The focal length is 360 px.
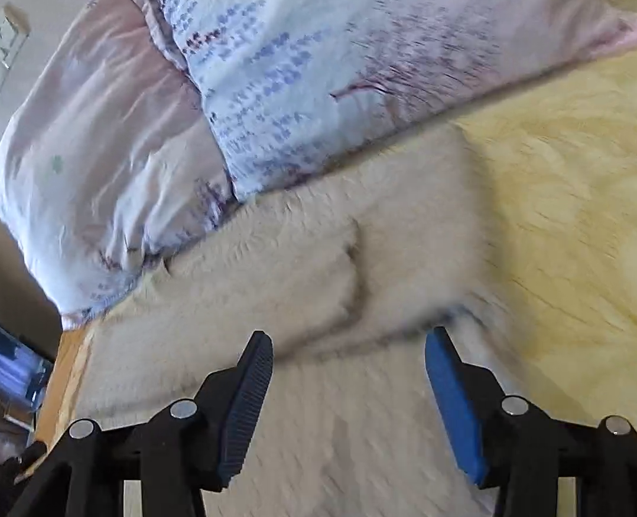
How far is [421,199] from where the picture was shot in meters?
0.223

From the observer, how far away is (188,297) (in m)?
0.359

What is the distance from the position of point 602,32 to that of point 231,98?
34.1cm

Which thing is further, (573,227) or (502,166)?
(502,166)

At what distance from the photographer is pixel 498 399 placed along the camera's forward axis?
0.077m

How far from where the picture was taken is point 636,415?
9.1 cm

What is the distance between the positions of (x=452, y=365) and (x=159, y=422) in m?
0.077

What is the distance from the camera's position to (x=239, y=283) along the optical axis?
1.019 ft

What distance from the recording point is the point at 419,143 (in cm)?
27.2

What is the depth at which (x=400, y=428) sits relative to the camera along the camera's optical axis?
5.92 inches

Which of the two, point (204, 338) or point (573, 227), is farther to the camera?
point (204, 338)

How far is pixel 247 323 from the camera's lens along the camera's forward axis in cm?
26.9

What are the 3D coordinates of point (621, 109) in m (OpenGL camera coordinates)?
(0.203, 0.101, -0.167)

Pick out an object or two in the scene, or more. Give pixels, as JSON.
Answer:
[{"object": "wall socket", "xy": [0, 51]}]

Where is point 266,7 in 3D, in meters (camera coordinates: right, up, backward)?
(-0.048, 0.208, -0.250)

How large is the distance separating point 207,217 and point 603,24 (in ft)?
1.488

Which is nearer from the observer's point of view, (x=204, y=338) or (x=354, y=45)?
(x=354, y=45)

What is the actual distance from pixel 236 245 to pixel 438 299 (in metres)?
0.234
